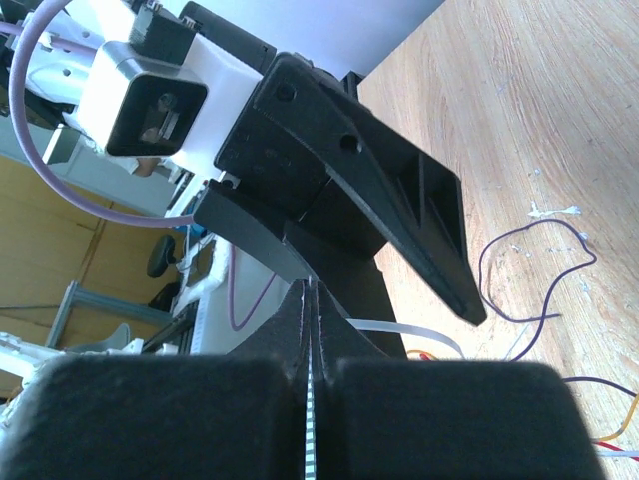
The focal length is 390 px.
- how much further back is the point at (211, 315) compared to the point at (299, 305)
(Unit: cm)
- 67.4 cm
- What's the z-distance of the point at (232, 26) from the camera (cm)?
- 23.0 cm
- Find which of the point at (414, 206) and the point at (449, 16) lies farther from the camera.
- the point at (449, 16)
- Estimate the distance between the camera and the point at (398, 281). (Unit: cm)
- 42.4 cm
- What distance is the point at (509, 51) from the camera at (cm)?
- 41.9 cm
